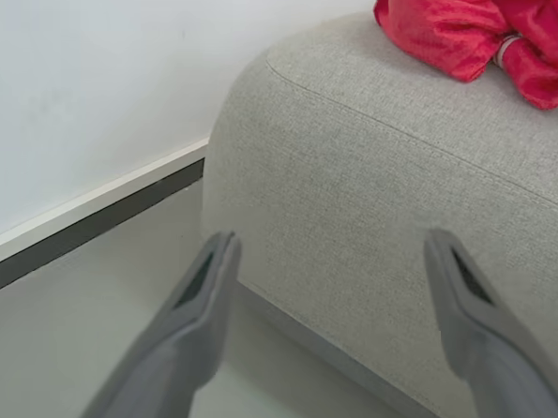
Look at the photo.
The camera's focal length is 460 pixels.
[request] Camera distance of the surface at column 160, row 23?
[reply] 578 millimetres
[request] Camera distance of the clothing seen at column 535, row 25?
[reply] 330 millimetres
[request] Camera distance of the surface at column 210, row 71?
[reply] 692 millimetres
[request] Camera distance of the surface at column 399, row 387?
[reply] 403 millimetres
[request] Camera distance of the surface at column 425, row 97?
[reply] 348 millimetres
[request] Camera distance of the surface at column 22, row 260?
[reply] 577 millimetres
